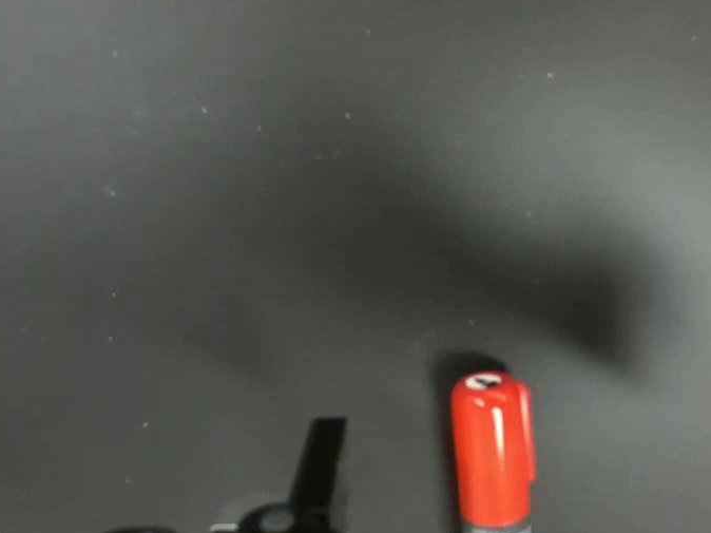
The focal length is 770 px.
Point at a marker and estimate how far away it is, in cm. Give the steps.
Pixel: (489, 397)
Edges: (459, 502), (529, 496)
Span in the image = sqrt((529 - 459)^2 + (502 - 496)^2) = 70 px
Actual span: about 1.8 cm
Depth = focal length * actual span / span in the image = 770 * 1.8 / 70 = 19.8 cm
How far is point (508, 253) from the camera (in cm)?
19.4
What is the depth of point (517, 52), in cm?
17.9
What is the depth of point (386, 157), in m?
0.184
